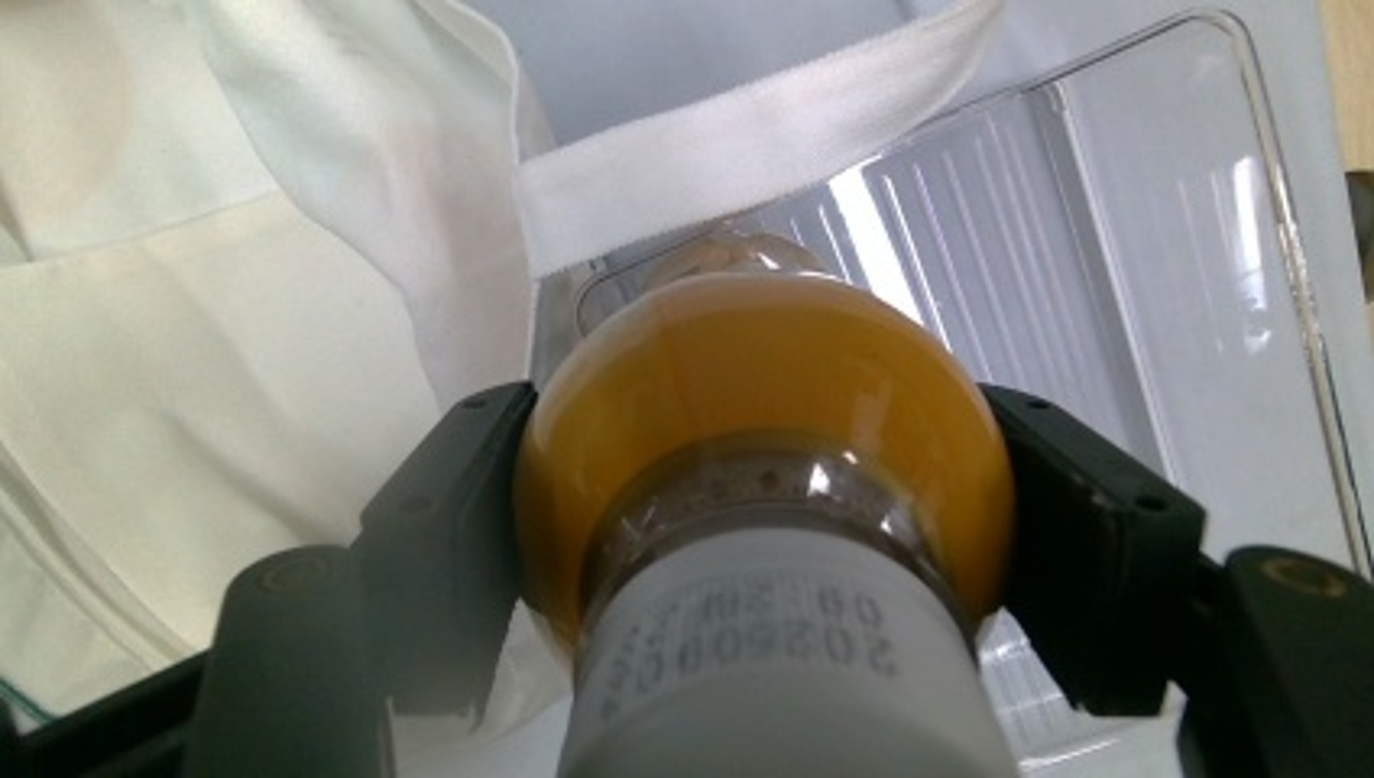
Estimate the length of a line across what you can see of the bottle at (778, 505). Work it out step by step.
Physical size ≈ 5.7 cm
Opposite edges: (516, 508), (1009, 504)
Size in the image = √((1009 − 516)² + (508 − 504)²) = 493 px
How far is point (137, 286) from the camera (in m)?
0.243
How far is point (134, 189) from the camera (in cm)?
23.8
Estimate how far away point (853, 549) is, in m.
0.061
